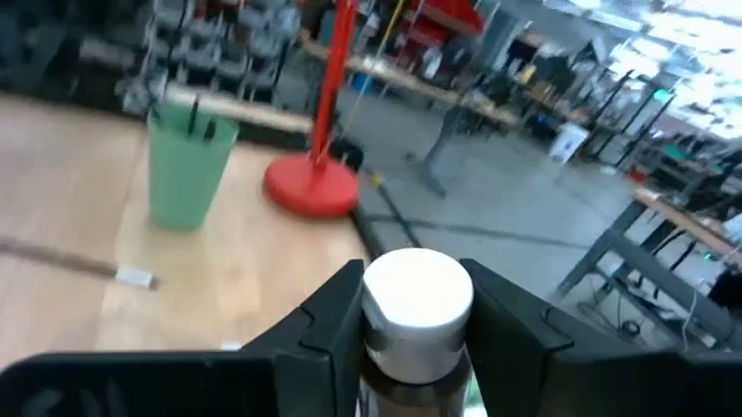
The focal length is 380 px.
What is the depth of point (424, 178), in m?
3.172
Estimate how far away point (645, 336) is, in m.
2.399
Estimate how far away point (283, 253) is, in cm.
47.5
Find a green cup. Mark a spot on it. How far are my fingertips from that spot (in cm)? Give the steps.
Where the fingertips would meet: at (409, 275), depth ≈ 10.9 cm
Green cup: at (189, 156), depth ≈ 37.7 cm
Ahead = object depth - fingertip depth = 37.7 - 10.9 = 26.8 cm
Right of the fingertips ≈ -19.4 cm
Down from the fingertips ≈ -7.4 cm
Distance = √(ahead² + right² + down²) = √(26.8² + (-19.4)² + (-7.4)²) = 33.9 cm
